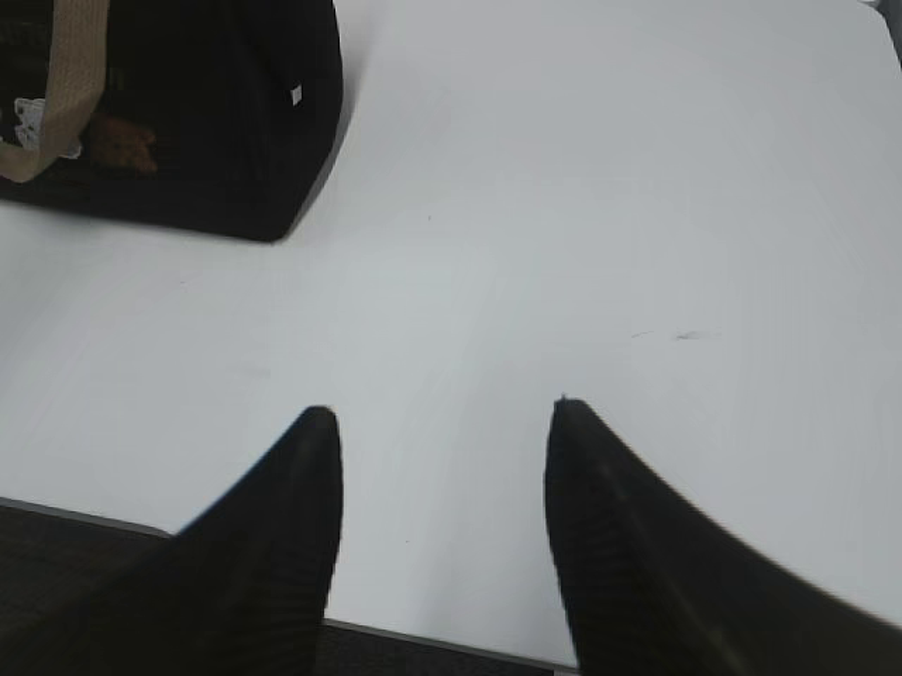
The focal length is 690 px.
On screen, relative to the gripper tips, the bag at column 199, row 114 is higher.
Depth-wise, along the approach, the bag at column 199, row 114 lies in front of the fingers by 0.311 m.
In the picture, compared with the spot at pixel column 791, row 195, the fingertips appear lower.
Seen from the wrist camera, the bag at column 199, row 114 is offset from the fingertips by 0.135 m to the left.
